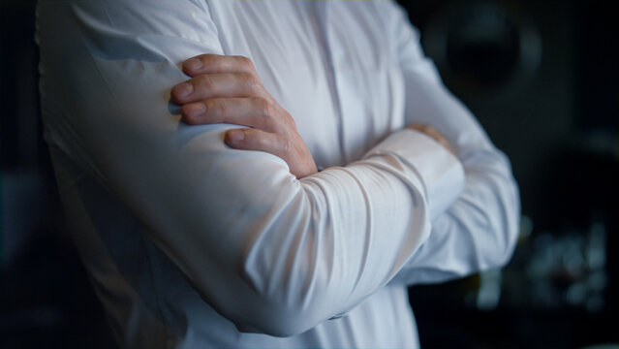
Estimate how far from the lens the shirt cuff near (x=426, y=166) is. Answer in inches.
Approx. 33.9 in
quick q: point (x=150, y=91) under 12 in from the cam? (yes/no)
No
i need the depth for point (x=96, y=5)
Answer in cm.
Approx. 75.7 cm
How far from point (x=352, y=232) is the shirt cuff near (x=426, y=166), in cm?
Approx. 14.6 cm
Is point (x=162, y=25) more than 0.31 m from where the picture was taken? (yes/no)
Yes
